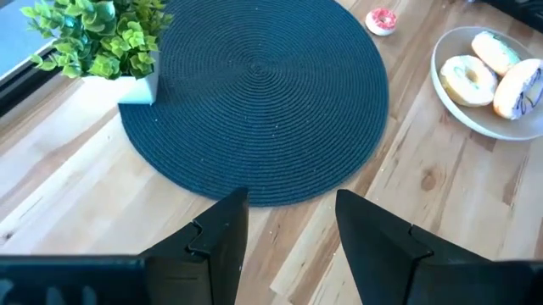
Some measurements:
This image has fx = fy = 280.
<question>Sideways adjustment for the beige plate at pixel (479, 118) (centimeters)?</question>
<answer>Should be 29.4 centimeters right.</answer>
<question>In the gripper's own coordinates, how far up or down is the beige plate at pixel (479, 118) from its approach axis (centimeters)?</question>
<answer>Shift 3.0 centimeters down.</answer>
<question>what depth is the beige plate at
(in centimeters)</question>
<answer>Around 40.2 centimeters.</answer>
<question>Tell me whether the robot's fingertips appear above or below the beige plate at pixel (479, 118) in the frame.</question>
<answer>The robot's fingertips appear below the beige plate at pixel (479, 118) in the frame.</answer>
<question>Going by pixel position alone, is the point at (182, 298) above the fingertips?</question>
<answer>No.</answer>
